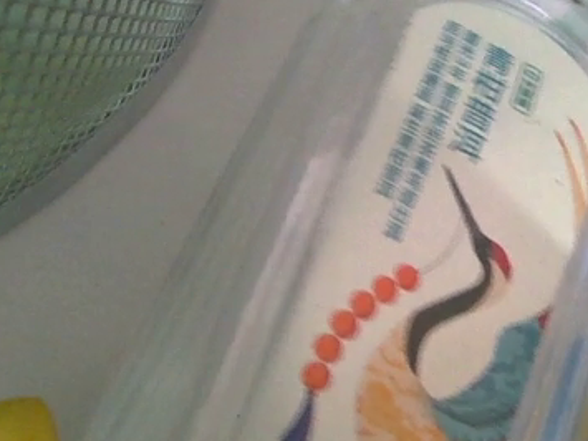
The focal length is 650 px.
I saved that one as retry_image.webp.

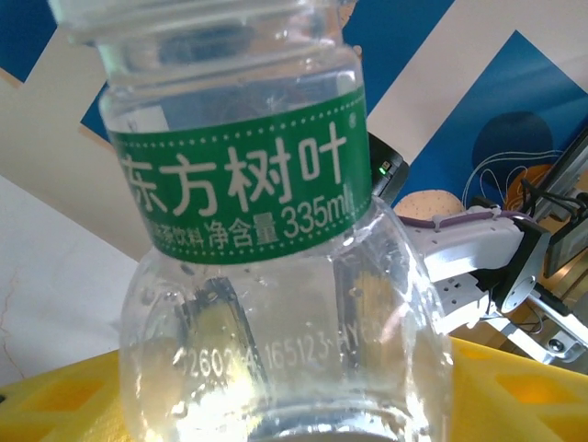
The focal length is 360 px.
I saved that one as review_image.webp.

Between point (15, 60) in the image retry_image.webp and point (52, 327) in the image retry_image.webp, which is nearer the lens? Point (15, 60) in the image retry_image.webp
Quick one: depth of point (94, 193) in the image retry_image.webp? 5.2 in
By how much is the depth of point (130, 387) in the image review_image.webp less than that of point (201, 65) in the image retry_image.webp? 2.8 in
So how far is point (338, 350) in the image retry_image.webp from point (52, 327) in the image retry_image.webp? 2.9 in
